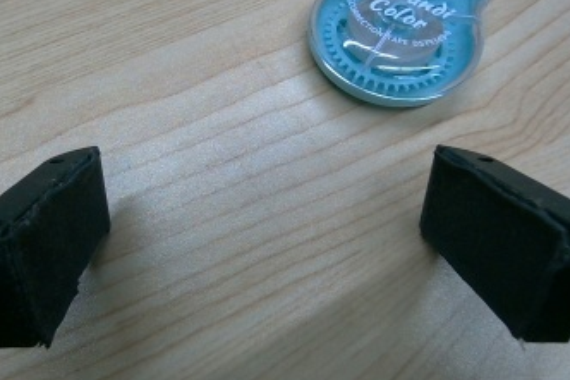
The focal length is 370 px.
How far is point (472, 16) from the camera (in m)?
0.109
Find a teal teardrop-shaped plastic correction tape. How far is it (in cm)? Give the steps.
Location: (395, 35)
Edges: (309, 37), (481, 37)
Size in pixels = 481 - 309 = 172 px
Real size ≈ 5.1 cm
Depth = focal length · real size / size in pixels = 370 · 5.1 / 172 = 11.0 cm
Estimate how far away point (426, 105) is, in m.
0.112
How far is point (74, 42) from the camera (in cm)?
12.1
